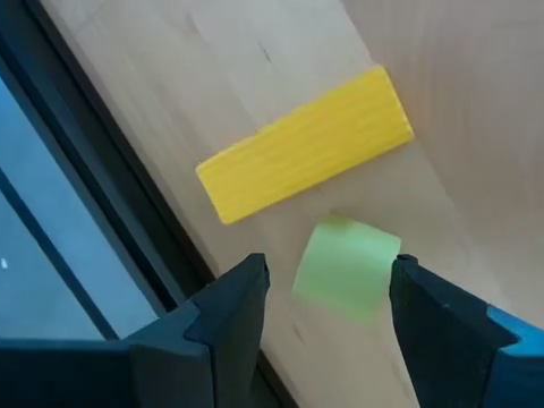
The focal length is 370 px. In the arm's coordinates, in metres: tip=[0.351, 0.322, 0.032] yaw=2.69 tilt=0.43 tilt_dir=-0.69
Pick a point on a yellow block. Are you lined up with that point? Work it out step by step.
Yellow block: pixel (306, 159)
Where the gripper would land: (348, 248)
Gap right in the image ≈ -0.014 m
Gap up in the image ≈ 0.031 m
Image right, in the arm's axes = (cos(yaw), sin(yaw)) = (cos(2.69), sin(2.69)) = (-0.900, 0.436)
Image up, in the arm's axes = (-sin(yaw), cos(yaw)) = (-0.436, -0.900)
Move = gap right × image right + gap up × image up = -0.014 × (-0.900, 0.436) + 0.031 × (-0.436, -0.900) = (-0.001, -0.034) m
New position = tip + move = (0.351, 0.322) + (-0.001, -0.034) = (0.350, 0.288) m
Distance to move = √((-0.001)² + (-0.034)²) = 0.034 m
Lined up (within 0.02 m)? 0.034 ≥ 0.02, so no
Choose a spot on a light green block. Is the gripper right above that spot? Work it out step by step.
Light green block: pixel (345, 271)
Where the gripper would land: (348, 248)
Gap right in the image ≈ -0.001 m
Gap up in the image ≈ -0.009 m
Image right, in the arm's axes = (cos(yaw), sin(yaw)) = (cos(2.69), sin(2.69)) = (-0.900, 0.436)
Image up, in the arm's axes = (-sin(yaw), cos(yaw)) = (-0.436, -0.900)
Move = gap right × image right + gap up × image up = -0.001 × (-0.900, 0.436) + (-0.009) × (-0.436, -0.900) = (0.005, 0.008) m
New position = tip + move = (0.351, 0.322) + (0.005, 0.008) = (0.356, 0.330) m
Distance to move = √(0.005² + 0.008²) = 0.009 m
Lined up (within 0.02 m)? 0.009 < 0.02, so yes
